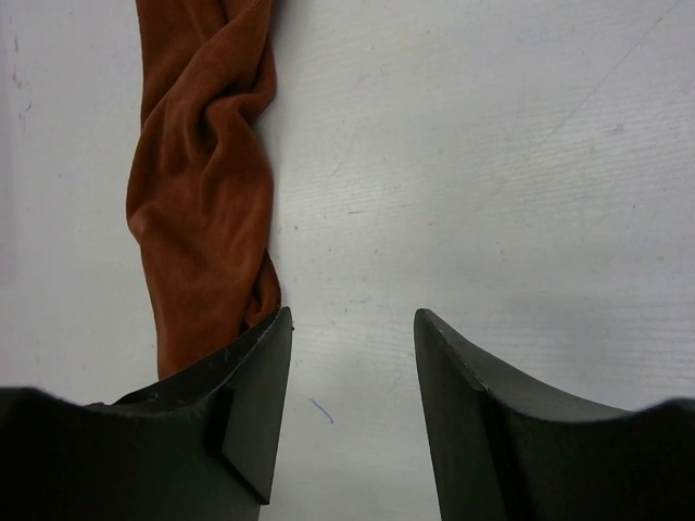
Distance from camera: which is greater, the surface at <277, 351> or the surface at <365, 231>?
The surface at <365, 231>.

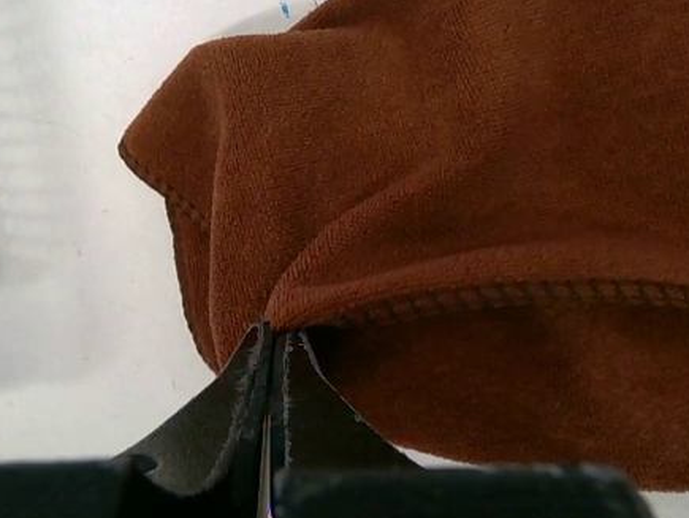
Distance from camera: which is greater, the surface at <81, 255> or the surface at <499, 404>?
The surface at <81, 255>.

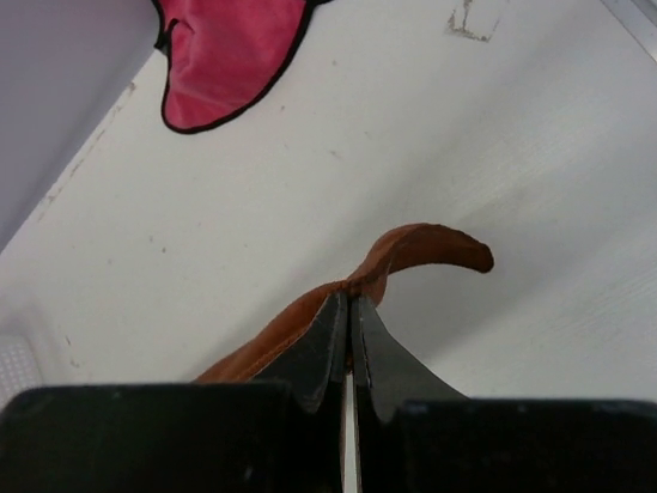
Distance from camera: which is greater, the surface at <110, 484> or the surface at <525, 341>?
The surface at <525, 341>.

